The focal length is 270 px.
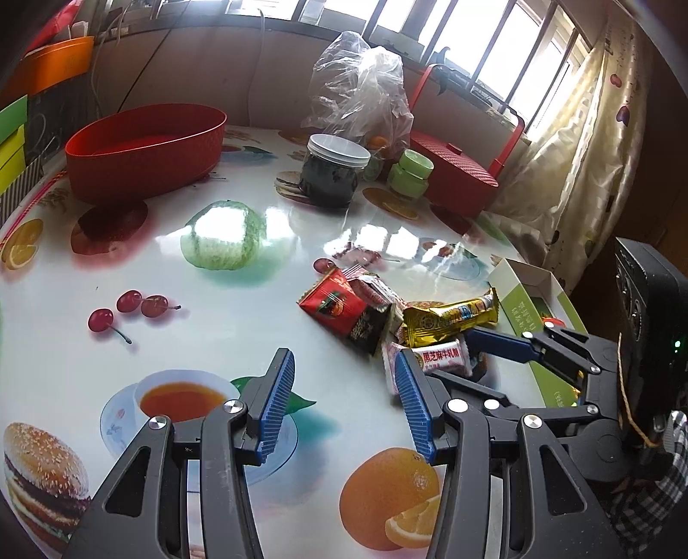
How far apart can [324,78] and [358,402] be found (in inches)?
16.09

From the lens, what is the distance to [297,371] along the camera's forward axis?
14.7 centimetres

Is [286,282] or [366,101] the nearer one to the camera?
[286,282]

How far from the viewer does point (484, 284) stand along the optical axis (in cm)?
28.0

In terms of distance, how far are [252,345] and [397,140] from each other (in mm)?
354

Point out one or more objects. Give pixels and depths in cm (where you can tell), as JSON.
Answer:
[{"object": "clear plastic bag", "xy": [360, 86]}, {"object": "red packet", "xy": [333, 305], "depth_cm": 17.3}, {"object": "small green jar", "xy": [410, 172], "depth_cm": 32.9}, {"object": "fruit-print table", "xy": [241, 318], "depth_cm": 15.6}, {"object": "red handled basket", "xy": [455, 172], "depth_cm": 35.5}, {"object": "white lid", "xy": [339, 149], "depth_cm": 25.0}]

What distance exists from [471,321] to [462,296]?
2.48 inches

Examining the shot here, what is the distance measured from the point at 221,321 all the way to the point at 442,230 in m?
0.295

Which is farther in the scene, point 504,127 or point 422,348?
point 504,127

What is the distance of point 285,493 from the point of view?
99 mm

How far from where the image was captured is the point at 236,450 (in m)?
0.063

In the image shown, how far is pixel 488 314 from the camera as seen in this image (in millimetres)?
205

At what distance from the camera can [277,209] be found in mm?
243

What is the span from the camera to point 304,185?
0.276 metres

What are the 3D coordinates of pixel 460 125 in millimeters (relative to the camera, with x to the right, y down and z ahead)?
(285, -393, 501)

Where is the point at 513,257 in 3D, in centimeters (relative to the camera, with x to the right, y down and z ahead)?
(29.1, -5.3, 37.8)

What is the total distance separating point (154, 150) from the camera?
16.5 cm

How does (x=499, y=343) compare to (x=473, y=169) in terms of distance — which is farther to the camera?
(x=473, y=169)
